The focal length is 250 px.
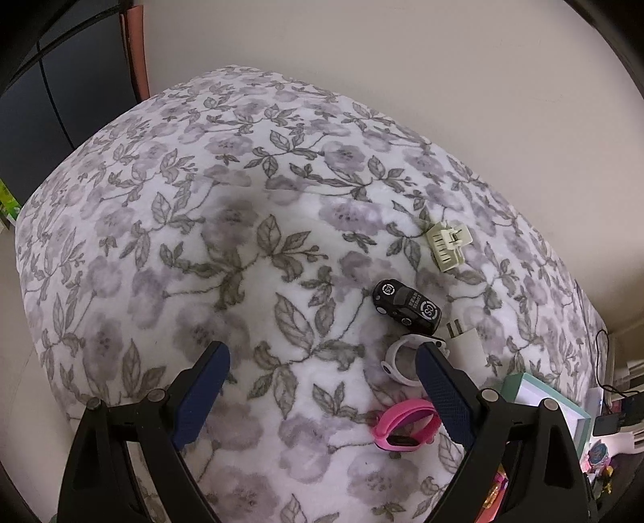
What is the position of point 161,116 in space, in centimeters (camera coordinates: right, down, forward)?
(-31.5, -31.7, 33.6)

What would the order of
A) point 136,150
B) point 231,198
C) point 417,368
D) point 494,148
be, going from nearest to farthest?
1. point 417,368
2. point 231,198
3. point 136,150
4. point 494,148

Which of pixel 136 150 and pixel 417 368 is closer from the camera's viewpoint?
pixel 417 368

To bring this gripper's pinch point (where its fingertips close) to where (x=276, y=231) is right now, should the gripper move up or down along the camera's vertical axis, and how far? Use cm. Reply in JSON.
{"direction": "up", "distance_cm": 8.2}

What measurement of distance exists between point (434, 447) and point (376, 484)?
6.7 centimetres

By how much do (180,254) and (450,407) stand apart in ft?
0.846

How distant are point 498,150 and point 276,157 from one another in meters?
0.395

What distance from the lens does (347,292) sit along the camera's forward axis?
238 mm

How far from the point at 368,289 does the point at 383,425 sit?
130 millimetres

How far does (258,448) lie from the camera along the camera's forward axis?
0.544ft

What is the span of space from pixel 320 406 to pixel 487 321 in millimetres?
216

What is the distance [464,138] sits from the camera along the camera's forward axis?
355 mm

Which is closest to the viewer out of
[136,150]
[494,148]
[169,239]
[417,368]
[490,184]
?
[417,368]

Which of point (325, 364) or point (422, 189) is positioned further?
point (422, 189)

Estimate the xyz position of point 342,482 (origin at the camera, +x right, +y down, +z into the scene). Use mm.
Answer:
(19, 181, 160)

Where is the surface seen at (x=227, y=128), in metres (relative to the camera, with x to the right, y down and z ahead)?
(-0.151, -0.239, 0.326)

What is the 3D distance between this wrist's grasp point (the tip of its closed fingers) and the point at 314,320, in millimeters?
91

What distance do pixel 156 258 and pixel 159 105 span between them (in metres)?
0.421

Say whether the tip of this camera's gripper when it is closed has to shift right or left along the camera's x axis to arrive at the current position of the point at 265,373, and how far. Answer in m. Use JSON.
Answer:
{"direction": "left", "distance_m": 0.047}

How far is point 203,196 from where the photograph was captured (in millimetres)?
260

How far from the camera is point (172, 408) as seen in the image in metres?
0.062

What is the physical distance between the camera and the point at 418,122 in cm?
38.8

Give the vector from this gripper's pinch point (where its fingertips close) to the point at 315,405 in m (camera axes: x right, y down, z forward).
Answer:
(-0.005, 0.075, 0.059)

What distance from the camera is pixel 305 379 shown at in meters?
0.198

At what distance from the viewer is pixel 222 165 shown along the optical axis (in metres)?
0.286

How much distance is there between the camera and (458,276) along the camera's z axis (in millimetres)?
265

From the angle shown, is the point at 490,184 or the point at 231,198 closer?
the point at 231,198
